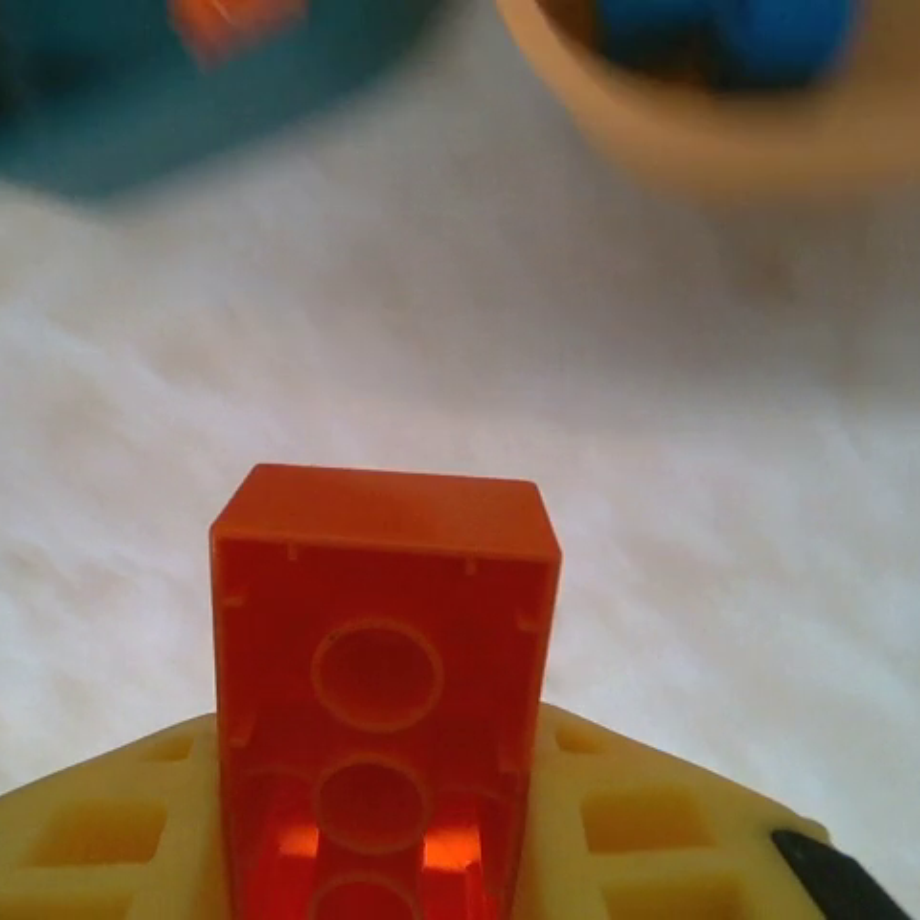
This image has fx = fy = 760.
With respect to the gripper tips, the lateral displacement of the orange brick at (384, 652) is 2 mm to the right.
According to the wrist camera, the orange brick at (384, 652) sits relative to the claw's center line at 33 mm up.
